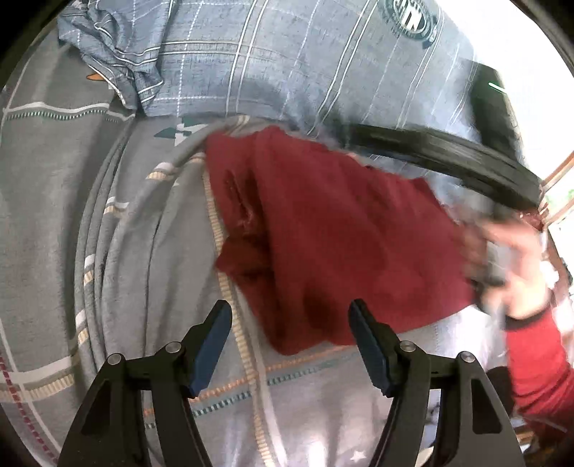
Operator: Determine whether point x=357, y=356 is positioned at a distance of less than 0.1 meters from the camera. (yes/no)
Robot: no
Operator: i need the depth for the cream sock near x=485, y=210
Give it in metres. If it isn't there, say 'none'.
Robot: none
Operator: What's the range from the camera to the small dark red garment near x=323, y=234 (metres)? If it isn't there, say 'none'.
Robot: I'd estimate 0.172 meters.
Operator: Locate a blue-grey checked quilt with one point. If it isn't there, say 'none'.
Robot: x=287, y=65
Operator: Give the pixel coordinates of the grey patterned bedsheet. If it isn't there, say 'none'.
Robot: x=108, y=234
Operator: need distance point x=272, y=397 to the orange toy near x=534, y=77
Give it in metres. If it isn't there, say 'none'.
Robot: none
